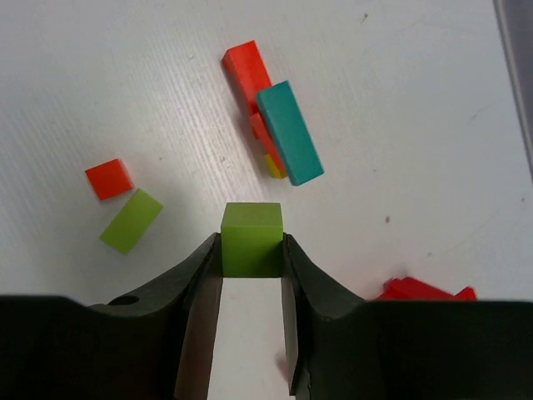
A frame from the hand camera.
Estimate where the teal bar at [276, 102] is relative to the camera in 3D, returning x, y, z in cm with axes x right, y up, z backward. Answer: (0.7, 7.6, -24.0)
